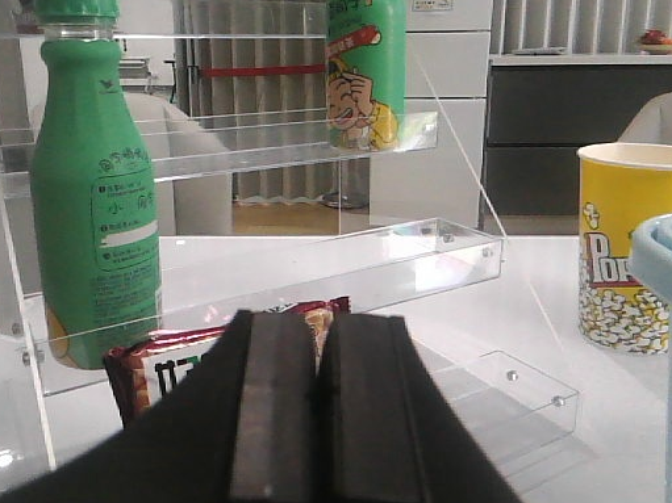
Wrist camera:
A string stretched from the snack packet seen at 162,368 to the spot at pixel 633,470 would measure 0.322 meters.
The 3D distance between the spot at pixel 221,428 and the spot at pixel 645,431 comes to 0.490 meters.
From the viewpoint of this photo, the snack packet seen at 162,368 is 0.331 meters away.
